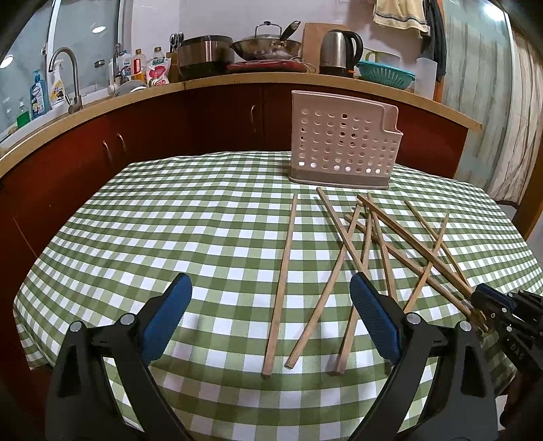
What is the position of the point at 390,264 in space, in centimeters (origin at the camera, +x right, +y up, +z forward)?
(12.0, -4.6, 18.5)

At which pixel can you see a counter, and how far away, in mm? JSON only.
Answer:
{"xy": [237, 79], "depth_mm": 613}

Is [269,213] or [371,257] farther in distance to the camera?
[269,213]

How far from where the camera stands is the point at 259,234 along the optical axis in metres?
0.24

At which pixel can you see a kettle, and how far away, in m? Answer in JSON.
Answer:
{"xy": [339, 51], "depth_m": 0.591}

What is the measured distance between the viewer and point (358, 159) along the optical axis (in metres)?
0.30

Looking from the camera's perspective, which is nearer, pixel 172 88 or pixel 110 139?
pixel 110 139

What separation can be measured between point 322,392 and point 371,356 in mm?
50

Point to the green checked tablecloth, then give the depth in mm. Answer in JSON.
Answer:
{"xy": [169, 221], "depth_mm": 259}

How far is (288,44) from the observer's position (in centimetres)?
65.4

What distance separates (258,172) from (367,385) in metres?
0.35

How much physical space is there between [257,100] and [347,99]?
1.658ft

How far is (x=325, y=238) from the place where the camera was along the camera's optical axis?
237 millimetres

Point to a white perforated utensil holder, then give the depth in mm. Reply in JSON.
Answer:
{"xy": [343, 142], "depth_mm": 287}

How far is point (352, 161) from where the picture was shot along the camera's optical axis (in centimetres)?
30.5

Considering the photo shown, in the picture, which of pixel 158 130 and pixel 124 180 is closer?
pixel 124 180

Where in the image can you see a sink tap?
(76, 84)

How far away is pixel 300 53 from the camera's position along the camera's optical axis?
88.5cm

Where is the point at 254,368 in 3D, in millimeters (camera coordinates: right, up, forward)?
(-13, -110, 125)

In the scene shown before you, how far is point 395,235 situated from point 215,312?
0.23 m

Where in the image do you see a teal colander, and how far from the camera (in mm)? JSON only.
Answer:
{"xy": [387, 74], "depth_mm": 629}

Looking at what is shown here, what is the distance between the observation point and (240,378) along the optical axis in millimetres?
118

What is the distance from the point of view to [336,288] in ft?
0.60
